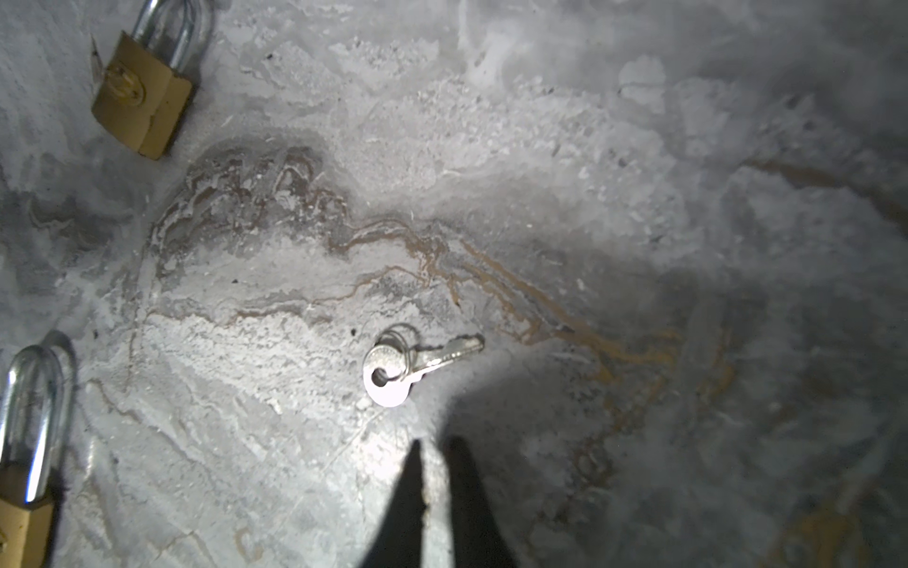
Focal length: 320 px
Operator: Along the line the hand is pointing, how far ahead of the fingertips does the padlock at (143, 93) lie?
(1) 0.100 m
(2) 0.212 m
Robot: 1
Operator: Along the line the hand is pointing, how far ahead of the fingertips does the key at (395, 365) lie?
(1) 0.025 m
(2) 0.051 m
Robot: 1
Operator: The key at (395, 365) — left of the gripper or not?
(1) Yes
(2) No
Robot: 1
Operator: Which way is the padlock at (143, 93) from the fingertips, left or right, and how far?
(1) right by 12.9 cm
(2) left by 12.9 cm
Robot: 2
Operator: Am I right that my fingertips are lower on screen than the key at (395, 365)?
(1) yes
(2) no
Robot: 1
